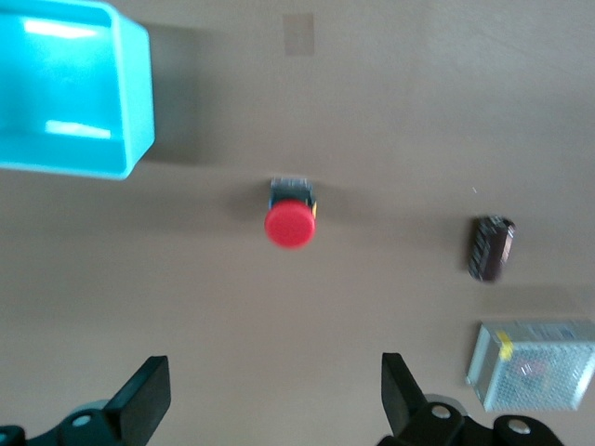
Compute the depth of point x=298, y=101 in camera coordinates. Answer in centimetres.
Seen from the camera, point x=298, y=101 lies at a depth of 30.9 cm.
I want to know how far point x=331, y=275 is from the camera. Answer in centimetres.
The camera sees point x=331, y=275 at a depth of 38.6 cm.
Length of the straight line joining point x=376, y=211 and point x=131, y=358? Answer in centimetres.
Straight-line distance, point x=376, y=211 to point x=131, y=358: 33.6 cm.
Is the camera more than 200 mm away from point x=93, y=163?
Yes
